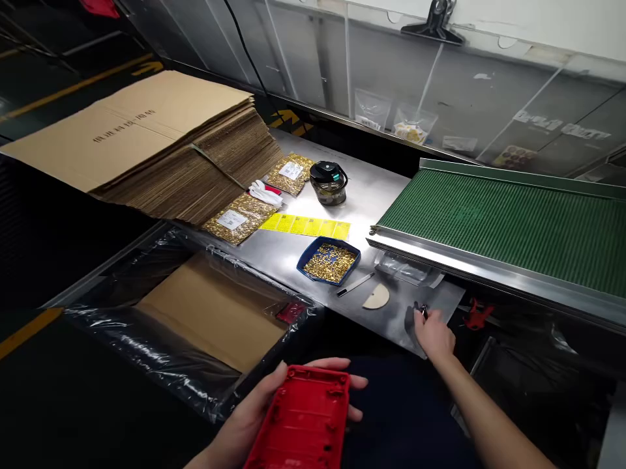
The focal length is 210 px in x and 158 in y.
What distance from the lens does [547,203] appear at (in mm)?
389

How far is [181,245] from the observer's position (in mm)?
757

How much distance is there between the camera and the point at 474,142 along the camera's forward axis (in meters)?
0.476

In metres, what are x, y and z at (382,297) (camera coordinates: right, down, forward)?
(0.213, 0.253, 0.599)

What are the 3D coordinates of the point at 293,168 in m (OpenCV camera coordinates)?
(-0.066, -0.337, 0.831)

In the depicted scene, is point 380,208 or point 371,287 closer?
point 371,287

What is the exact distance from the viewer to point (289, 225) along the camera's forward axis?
78.6 centimetres

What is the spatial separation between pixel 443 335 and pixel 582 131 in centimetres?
64.3

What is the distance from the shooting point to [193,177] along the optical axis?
26.77 inches

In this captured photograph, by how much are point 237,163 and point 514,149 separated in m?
0.817

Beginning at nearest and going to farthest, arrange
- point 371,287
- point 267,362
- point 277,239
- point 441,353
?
point 441,353 → point 267,362 → point 371,287 → point 277,239

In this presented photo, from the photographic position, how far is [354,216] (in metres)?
0.755

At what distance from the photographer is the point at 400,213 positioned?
0.525 meters

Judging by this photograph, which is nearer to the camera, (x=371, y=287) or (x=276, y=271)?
(x=371, y=287)

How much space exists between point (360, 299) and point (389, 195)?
1.642 ft

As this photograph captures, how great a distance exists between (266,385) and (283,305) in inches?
19.18

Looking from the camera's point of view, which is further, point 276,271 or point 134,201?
point 276,271

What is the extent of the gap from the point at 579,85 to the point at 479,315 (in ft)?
2.533

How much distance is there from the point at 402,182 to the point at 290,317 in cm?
72.8

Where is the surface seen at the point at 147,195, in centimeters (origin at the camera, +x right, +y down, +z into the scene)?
(-41.4, -13.5, 64.2)

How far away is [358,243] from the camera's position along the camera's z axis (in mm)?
704

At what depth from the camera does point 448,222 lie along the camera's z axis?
0.453 meters

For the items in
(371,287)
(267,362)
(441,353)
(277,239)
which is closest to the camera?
(441,353)
